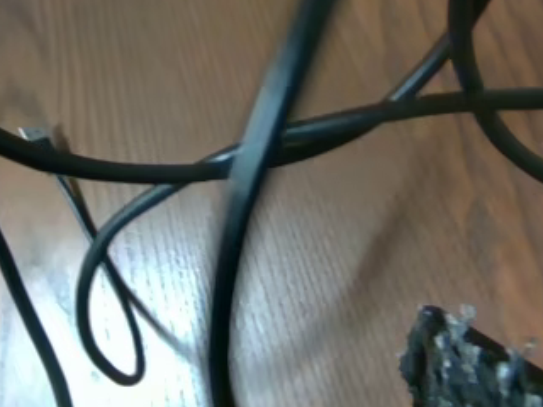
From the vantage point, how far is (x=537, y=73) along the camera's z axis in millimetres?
255

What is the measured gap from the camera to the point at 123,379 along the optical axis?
0.274 m

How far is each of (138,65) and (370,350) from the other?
198mm

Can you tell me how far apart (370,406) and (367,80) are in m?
0.147

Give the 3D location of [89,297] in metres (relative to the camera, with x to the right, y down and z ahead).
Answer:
(-0.099, 0.051, 0.290)

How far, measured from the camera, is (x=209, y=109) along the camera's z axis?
295mm

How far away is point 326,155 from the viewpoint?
272 millimetres

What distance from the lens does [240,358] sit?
0.857 feet

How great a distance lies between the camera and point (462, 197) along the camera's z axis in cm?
25.2

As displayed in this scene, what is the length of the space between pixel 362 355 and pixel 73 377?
14.8 centimetres

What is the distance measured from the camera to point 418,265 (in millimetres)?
251

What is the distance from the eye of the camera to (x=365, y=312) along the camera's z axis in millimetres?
252

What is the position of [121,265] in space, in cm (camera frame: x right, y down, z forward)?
(-8.1, 3.3, 28.9)

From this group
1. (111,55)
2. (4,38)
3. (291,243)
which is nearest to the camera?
(291,243)

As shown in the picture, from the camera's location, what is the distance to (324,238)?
26.3cm

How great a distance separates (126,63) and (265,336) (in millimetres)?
176

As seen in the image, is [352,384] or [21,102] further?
[21,102]

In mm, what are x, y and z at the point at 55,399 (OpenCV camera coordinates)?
(-115, 105, 282)

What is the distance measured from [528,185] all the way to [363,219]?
0.217 ft

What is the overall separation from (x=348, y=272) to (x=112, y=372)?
12.8 centimetres

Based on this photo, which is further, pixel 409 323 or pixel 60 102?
pixel 60 102

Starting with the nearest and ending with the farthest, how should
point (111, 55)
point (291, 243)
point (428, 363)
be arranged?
point (428, 363) < point (291, 243) < point (111, 55)

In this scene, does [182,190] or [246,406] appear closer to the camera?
[246,406]
